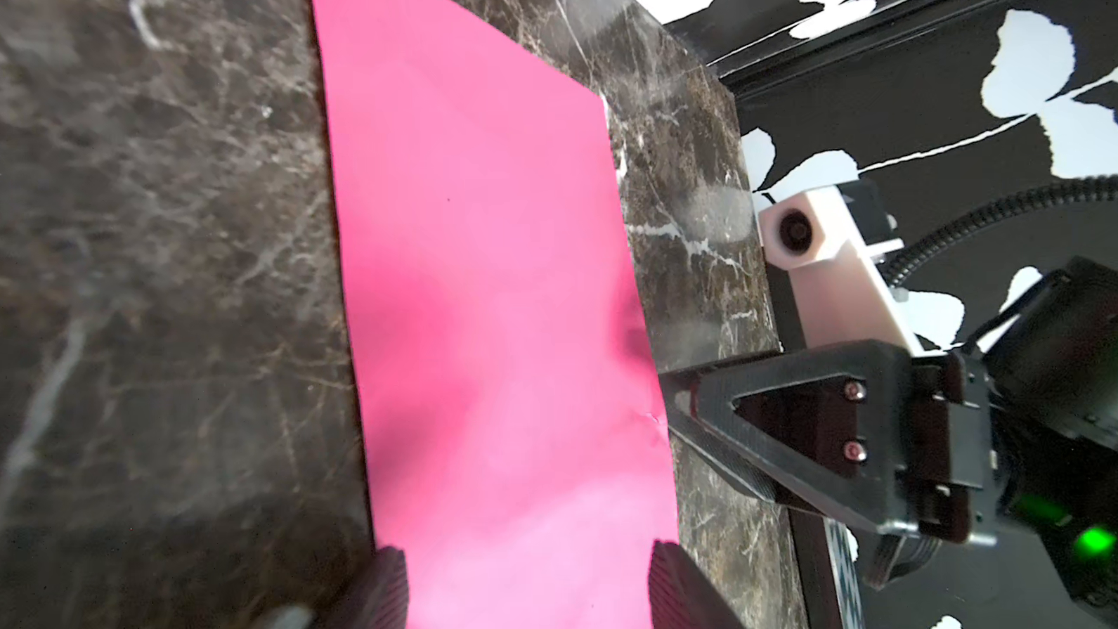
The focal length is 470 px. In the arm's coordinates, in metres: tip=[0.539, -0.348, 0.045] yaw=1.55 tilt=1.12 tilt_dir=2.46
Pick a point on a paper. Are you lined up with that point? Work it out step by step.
Paper: at (511, 403)
Going straight down, the gripper lands at: (438, 551)
Error right in the image ≈ 0.024 m
Error up in the image ≈ 0.034 m
Image right, in the arm's axes = (cos(yaw), sin(yaw)) = (cos(1.55), sin(1.55)) = (0.021, 1.000)
Image up, in the arm's axes = (-sin(yaw), cos(yaw)) = (-1.000, 0.021)
Move = error right × image right + error up × image up = 0.024 × (0.021, 1.000) + 0.034 × (-1.000, 0.021) = (-0.033, 0.025) m
Goal = tip + move = (0.539, -0.348) + (-0.033, 0.025) = (0.506, -0.323) m
Length of the move = √((-0.033)² + 0.025²) = 0.041 m
Lined up (within 0.02 m)? 0.041 ≥ 0.02, so no
